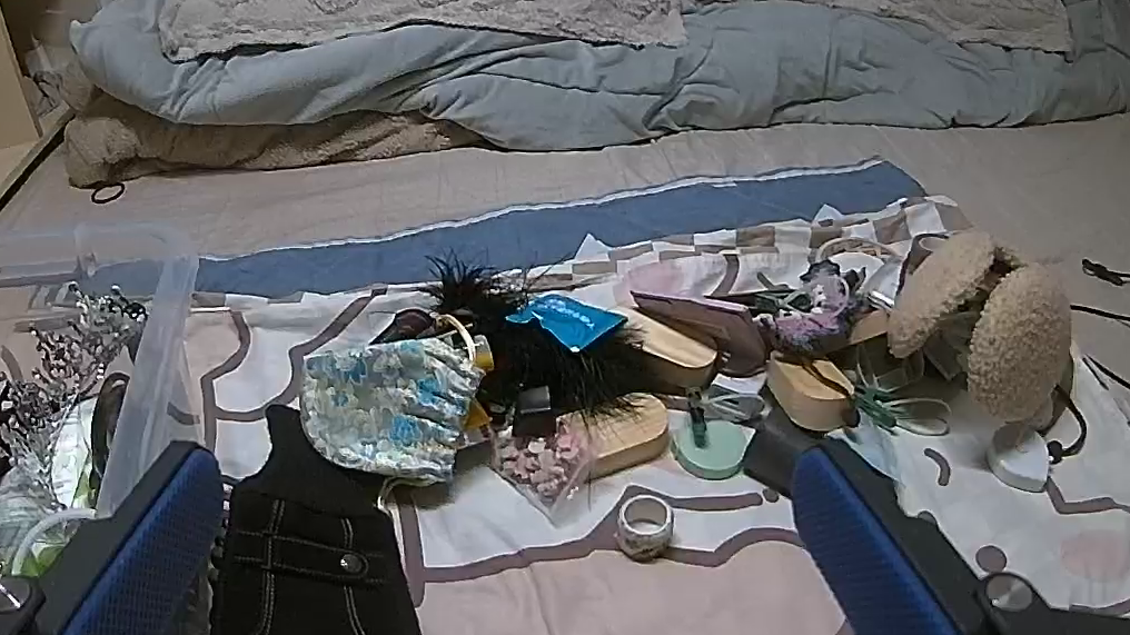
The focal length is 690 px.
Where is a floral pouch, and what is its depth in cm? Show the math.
Location: (387, 404)
Endpoints: (366, 472), (399, 340)
Apparent span = √((399 - 366)² + (472 - 340)²) = 136 px
Physical span ≈ 9.4 cm
Distance = focal length · physical span / apparent span = 690 · 9.4 / 136 = 47.7 cm
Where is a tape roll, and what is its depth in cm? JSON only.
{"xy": [648, 526], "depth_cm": 42.3}
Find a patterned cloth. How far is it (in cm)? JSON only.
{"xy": [598, 615], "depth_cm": 37.5}
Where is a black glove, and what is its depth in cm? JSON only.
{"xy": [309, 626], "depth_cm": 34.3}
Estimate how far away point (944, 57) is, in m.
0.814
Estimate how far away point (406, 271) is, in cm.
66.4
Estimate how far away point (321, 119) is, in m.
0.855
